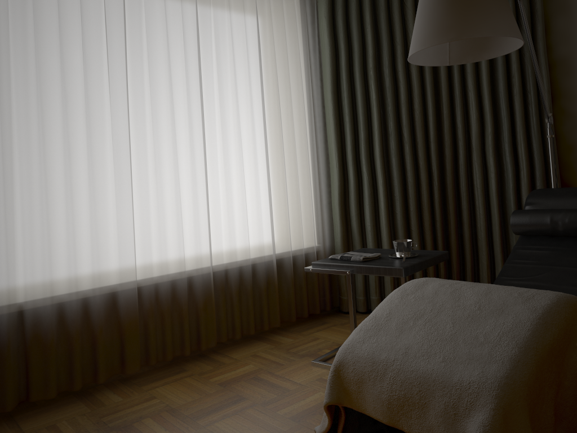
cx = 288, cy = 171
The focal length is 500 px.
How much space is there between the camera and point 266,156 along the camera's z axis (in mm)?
3136

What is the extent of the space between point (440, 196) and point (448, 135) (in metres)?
0.42

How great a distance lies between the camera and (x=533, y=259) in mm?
2424

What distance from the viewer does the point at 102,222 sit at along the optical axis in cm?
247

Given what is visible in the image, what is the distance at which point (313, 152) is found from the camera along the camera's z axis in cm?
345

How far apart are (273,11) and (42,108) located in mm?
1640

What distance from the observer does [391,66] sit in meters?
3.41

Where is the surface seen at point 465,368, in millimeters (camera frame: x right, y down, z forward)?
(495, 551, 1394)

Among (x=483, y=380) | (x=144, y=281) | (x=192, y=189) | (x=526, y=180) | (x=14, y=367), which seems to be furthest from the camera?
(x=526, y=180)

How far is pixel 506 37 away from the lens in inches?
82.3

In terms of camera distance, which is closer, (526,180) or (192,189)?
(192,189)

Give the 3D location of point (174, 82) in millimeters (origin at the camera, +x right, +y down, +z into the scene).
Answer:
(-637, -497, 2778)

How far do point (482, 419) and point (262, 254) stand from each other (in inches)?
75.0

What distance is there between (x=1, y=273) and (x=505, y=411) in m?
1.99

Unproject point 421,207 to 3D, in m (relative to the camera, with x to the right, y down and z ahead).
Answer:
(0.91, 0.25, 3.41)

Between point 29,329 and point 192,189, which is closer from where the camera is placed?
point 29,329

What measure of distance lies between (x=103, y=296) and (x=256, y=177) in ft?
3.63

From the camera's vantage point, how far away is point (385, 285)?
11.0ft

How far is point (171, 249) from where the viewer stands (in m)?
2.70

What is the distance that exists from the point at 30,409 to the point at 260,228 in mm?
1471

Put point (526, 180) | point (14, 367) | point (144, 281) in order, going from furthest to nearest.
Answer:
1. point (526, 180)
2. point (144, 281)
3. point (14, 367)

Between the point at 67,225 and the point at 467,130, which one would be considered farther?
the point at 467,130

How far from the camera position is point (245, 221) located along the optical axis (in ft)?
9.82
